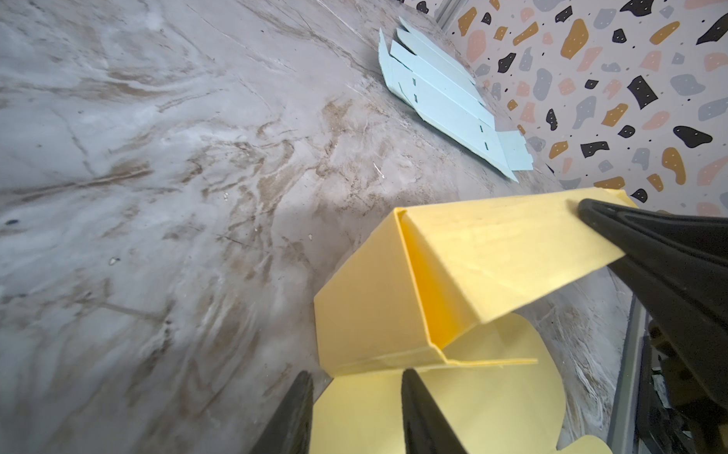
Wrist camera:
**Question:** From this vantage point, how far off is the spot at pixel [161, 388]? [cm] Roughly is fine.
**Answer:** 11 cm

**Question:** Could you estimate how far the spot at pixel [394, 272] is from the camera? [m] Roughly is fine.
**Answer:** 0.09 m

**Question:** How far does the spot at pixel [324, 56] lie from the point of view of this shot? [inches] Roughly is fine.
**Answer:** 12 in

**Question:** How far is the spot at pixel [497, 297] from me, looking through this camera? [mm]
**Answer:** 76 mm

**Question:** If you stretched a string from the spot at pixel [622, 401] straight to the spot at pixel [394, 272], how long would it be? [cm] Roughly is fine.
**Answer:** 37 cm

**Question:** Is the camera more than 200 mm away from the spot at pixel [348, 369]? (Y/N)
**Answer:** N

